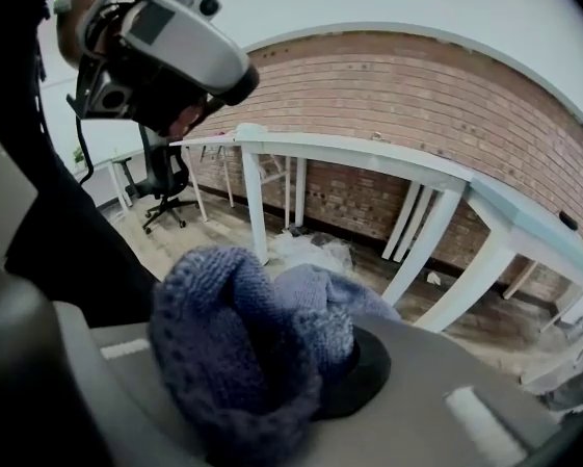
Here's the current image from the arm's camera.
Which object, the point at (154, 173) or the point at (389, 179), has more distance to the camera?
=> point at (154, 173)
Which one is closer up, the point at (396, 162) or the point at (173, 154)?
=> point at (396, 162)
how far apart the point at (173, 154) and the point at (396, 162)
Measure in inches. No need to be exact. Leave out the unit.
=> 65
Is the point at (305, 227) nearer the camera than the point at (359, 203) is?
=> no
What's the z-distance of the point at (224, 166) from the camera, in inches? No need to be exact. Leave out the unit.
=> 56
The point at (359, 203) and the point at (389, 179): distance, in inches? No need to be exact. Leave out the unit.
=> 10
